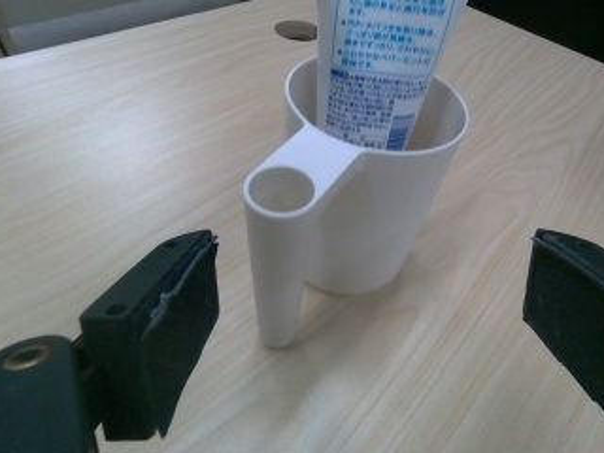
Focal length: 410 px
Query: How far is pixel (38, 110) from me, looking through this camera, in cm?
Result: Estimated at 29.9 cm.
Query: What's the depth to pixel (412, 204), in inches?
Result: Looks like 6.4 in.
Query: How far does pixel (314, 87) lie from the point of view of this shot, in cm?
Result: About 18.6 cm.
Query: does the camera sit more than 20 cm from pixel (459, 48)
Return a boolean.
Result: True
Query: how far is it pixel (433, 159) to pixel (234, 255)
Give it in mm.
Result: About 124 mm.
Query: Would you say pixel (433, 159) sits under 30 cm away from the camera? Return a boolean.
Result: True
